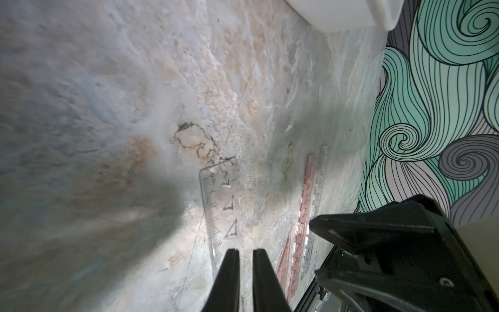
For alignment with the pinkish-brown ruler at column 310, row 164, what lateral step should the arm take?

Right 8.8 centimetres

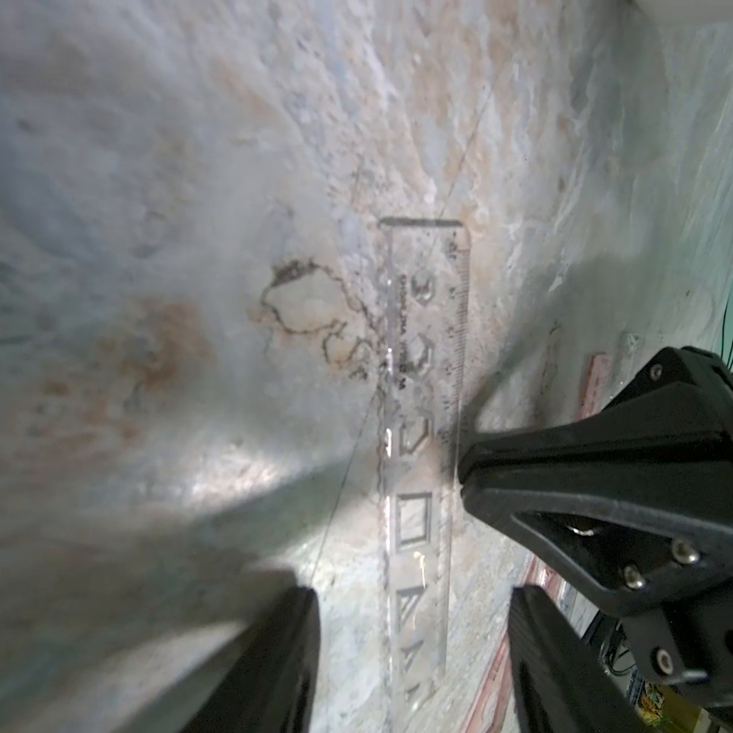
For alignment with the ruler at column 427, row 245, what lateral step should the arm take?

Right 0.4 centimetres

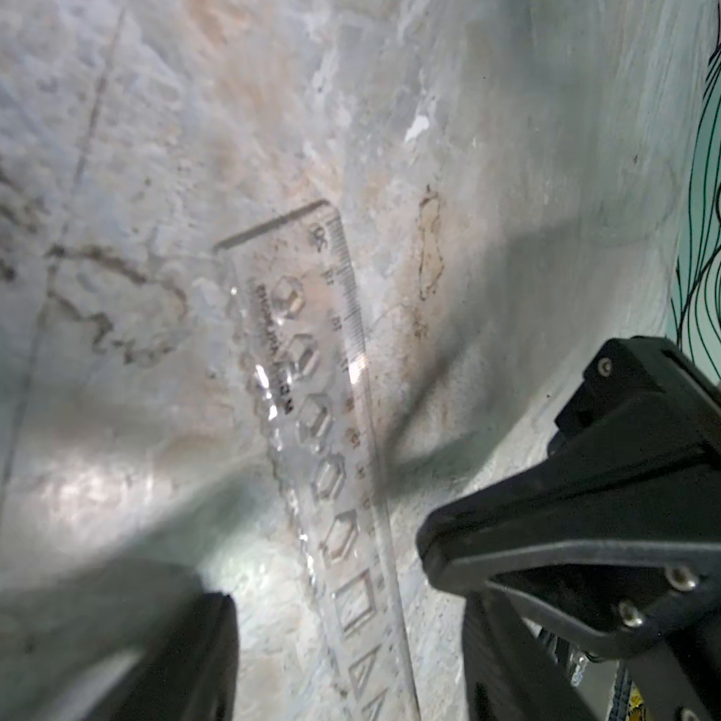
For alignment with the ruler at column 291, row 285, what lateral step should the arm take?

Left 1.2 centimetres

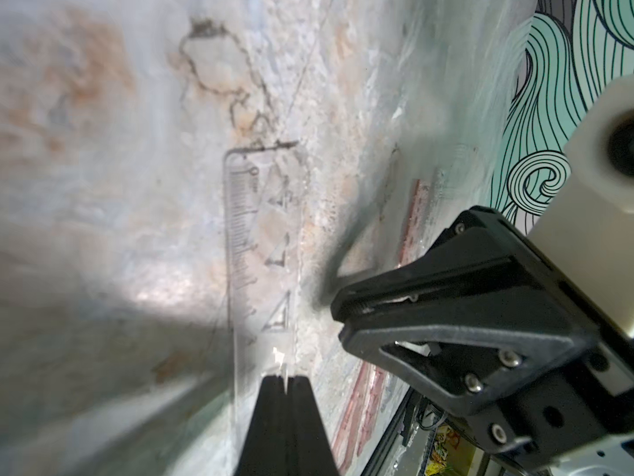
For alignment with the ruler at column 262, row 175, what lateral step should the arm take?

Left 0.6 centimetres

